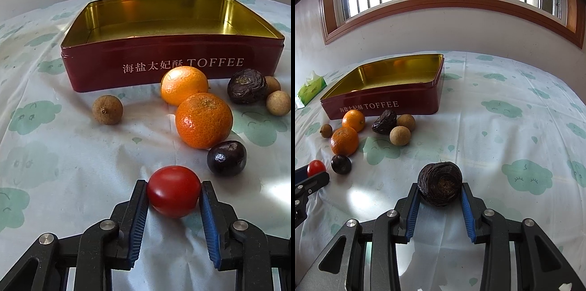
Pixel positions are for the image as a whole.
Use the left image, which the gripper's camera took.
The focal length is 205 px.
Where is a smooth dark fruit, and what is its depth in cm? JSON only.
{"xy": [227, 158], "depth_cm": 12.8}
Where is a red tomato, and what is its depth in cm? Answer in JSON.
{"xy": [174, 191], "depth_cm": 10.6}
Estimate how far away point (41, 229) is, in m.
0.11
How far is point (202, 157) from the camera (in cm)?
14.9
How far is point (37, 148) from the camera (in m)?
0.15
